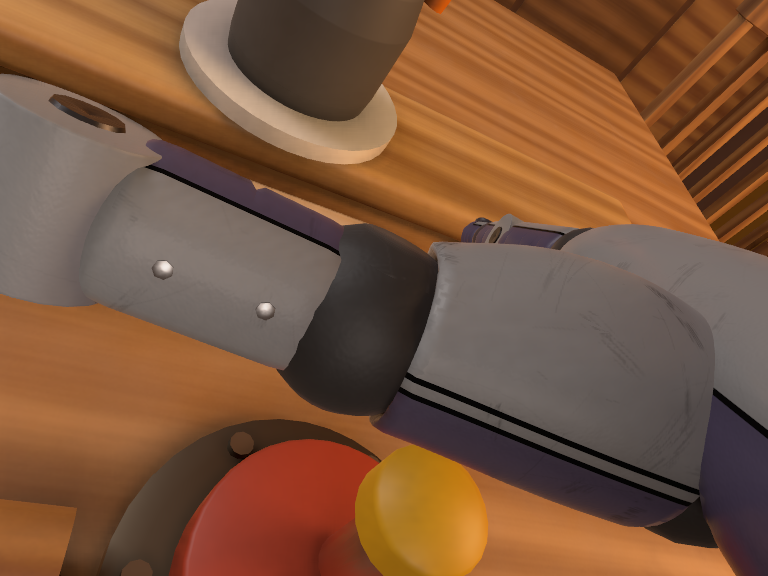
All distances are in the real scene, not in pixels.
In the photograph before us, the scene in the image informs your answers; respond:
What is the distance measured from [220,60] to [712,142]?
1.206 m

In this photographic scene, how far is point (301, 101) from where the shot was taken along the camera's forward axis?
42.5 centimetres

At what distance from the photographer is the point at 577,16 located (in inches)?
74.02

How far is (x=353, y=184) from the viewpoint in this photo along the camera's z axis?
0.463 m

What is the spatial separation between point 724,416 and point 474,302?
0.101 ft

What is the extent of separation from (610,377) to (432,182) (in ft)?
1.461

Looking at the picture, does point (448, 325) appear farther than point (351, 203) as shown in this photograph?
No

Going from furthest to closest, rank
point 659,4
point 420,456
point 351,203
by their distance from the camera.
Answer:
1. point 659,4
2. point 351,203
3. point 420,456

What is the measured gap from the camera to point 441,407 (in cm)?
6.6

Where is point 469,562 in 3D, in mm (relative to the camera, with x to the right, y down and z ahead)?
(27, 85, 178)

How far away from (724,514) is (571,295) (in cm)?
2.9

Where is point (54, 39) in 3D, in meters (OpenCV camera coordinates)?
(-0.212, -0.160, 0.369)

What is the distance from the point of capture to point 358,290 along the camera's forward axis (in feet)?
0.210

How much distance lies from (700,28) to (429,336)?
7.632 ft

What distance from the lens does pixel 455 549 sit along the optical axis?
0.174 m

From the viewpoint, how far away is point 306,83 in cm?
41.4

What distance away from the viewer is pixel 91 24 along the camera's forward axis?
1.301 feet

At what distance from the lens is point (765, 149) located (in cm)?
211.9

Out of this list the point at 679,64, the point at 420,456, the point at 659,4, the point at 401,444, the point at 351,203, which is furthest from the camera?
the point at 679,64

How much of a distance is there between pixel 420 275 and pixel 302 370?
0.058 feet

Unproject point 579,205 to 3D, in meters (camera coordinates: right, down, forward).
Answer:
(0.214, -0.090, 0.627)

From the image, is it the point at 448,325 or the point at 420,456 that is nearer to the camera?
the point at 448,325

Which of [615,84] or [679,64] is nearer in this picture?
[615,84]
